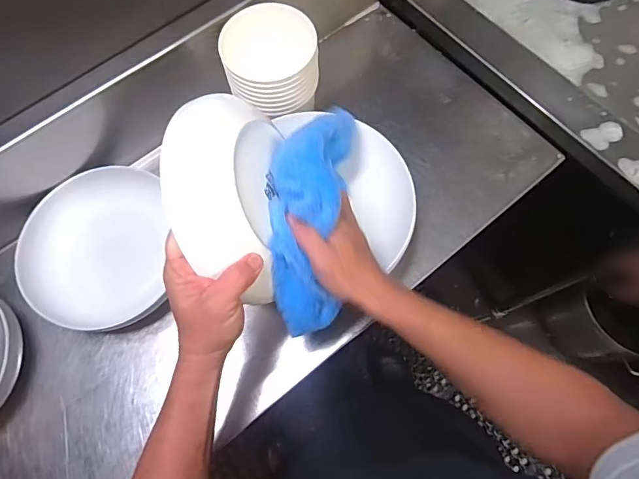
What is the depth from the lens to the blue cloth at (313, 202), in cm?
47.4
